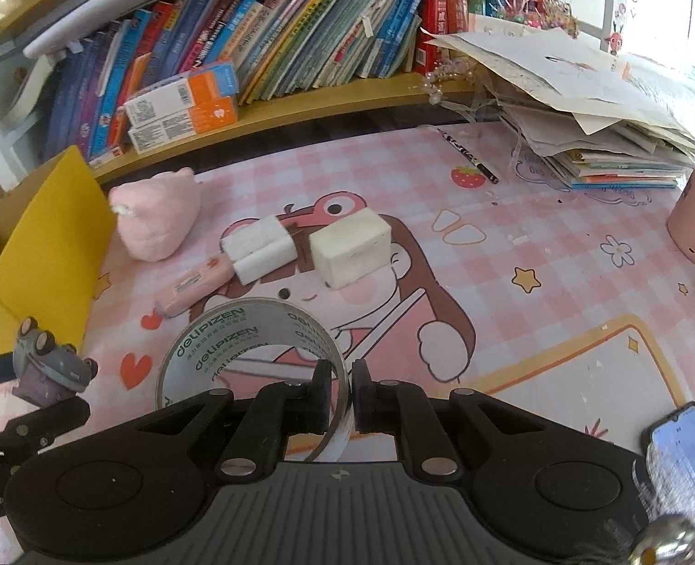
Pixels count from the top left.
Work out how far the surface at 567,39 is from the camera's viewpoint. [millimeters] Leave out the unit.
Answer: 331
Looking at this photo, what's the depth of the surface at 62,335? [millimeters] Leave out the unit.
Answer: 215
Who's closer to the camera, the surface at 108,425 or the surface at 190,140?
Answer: surface at 108,425
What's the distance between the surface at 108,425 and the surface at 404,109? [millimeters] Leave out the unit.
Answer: 510
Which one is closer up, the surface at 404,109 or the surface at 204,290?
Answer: surface at 204,290
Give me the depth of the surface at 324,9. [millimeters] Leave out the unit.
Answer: 337
